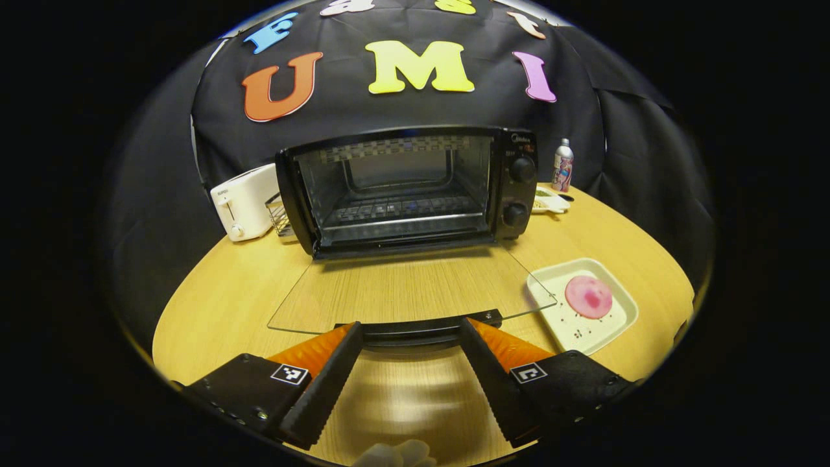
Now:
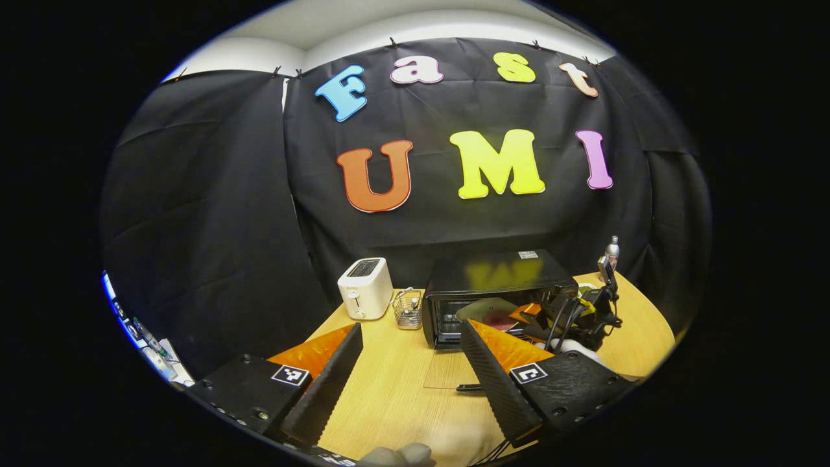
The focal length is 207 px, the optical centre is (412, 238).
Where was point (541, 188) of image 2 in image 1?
[469, 87]
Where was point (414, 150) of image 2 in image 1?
[324, 58]
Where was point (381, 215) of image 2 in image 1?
[278, 123]
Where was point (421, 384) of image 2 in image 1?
[292, 321]
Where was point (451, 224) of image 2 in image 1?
[356, 123]
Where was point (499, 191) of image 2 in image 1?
[418, 86]
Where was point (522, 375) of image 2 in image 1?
on the gripper
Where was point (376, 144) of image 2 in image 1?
[285, 61]
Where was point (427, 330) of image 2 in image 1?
[297, 227]
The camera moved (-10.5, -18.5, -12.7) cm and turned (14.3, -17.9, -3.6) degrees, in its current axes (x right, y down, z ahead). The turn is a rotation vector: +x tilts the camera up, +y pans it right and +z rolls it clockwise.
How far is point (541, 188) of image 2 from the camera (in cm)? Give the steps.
Same point in image 1: (469, 87)
Lens distortion: too large to triangulate
Depth ≈ 63.6 cm
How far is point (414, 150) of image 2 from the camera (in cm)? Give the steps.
Same point in image 1: (324, 58)
Lens distortion: too large to triangulate
Depth ≈ 68.5 cm
